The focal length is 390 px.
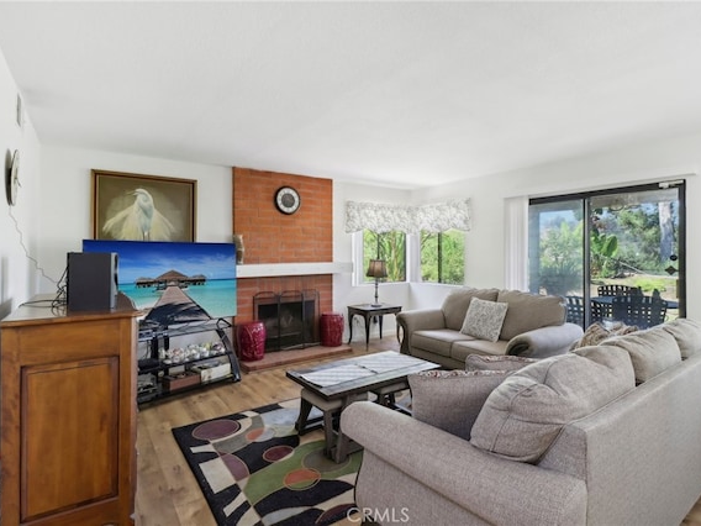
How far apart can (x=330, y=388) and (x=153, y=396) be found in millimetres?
1871

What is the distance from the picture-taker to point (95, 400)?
1.63m

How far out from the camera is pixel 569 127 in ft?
10.2

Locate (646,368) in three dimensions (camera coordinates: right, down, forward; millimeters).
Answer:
(1213, 433, 1561)

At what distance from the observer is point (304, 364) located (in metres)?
4.54

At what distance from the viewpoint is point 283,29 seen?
1.81 metres

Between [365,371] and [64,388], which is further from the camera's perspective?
[365,371]

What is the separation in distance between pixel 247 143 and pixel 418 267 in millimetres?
3539

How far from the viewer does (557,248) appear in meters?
4.38

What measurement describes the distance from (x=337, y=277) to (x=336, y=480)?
136 inches

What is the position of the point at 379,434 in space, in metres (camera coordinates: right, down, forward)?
(0.11, 0.66, 1.50)

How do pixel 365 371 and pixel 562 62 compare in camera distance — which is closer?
pixel 562 62

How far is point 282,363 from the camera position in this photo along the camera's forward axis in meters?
4.46

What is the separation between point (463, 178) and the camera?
523cm

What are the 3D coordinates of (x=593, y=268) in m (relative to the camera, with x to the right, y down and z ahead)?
(2.58, 0.06, 4.06)

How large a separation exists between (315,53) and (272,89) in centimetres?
53

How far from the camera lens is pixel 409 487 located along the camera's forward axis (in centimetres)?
142

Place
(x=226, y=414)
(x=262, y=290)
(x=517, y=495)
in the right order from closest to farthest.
(x=517, y=495), (x=226, y=414), (x=262, y=290)

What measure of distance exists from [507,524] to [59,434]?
1.66 meters

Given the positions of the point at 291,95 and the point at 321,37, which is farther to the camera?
the point at 291,95

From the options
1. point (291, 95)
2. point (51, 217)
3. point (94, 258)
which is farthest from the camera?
point (51, 217)

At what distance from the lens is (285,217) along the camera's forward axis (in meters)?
4.98

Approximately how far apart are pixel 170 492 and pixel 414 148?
329cm
